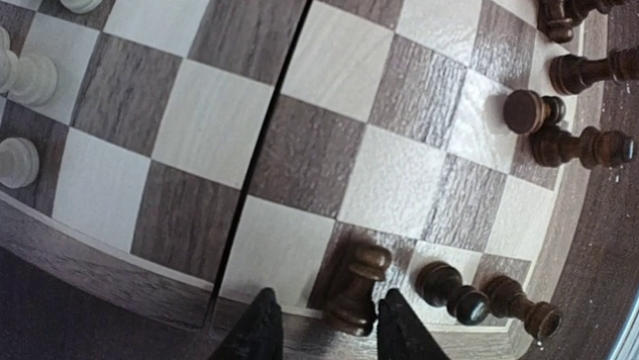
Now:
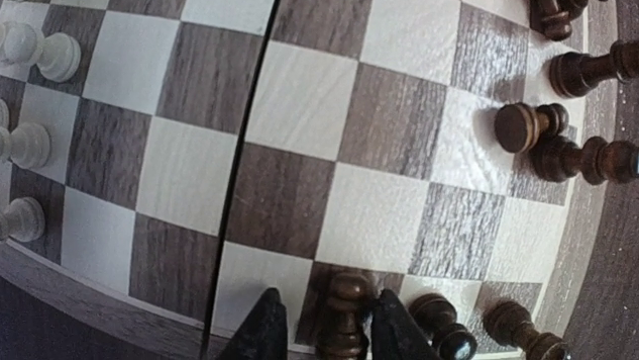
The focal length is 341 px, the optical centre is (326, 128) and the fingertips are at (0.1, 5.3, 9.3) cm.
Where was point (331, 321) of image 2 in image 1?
[346, 285]
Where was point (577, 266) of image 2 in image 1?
[561, 250]
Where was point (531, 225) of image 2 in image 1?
[526, 204]
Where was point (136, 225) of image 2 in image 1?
[150, 173]
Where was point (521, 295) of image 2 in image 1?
[513, 271]
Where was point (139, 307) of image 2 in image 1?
[141, 267]
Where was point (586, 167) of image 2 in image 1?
[583, 151]
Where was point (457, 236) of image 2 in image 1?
[465, 207]
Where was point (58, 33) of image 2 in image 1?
out of view
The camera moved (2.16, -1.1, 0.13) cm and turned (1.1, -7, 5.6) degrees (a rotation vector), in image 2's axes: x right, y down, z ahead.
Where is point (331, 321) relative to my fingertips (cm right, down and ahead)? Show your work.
Match in image 1: (346, 285)
Lens distortion: large, but it has little effect on this depth
Without the rotation = (346, 285) rotated by (-1.1, 7, -5.6) degrees = (405, 291)
Shift in x = 405 − 331 = 74 px
Pixels from centre = 405 − 326 = 79 px
Depth = (focal length × move right − pixels from centre × move ahead) / shift = (341 × 2.16 − 79 × 0.13) / 74 = (736.56 − 10.27) / 74 = 726.29 / 74 = 9.8 cm
Right of the camera ≈ 0.2 cm
Down from the camera ≈ 6.2 cm
Offset = (right, down, depth) − fingertips = (0.2, 6.2, 9.8) − (0.1, 5.3, 9.3) = (0.1, 0.9, 0.5) cm
Is that point where the fingertips would close? maybe
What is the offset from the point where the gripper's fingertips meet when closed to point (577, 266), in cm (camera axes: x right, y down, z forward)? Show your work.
Match in image 1: (561, 250)
Lens distortion: large, but it has little effect on this depth
Without the rotation = (561, 250) rotated by (-1.1, 7, -5.6) degrees = (643, 242)
Shift in x = 643 − 577 = 66 px
Pixels from centre = 643 − 326 = 317 px
Depth = (focal length × move right − pixels from centre × move ahead) / shift = (341 × 2.16 − 317 × 0.13) / 66 = (736.56 − 41.21) / 66 = 695.35 / 66 = 10.5 cm
Right of the camera ≈ 10.3 cm
Down from the camera ≈ 5.6 cm
Offset = (right, down, depth) − fingertips = (10.3, 5.6, 10.5) − (0.1, 5.3, 9.3) = (10.2, 0.3, 1.2) cm
Is that point where the fingertips would close? no
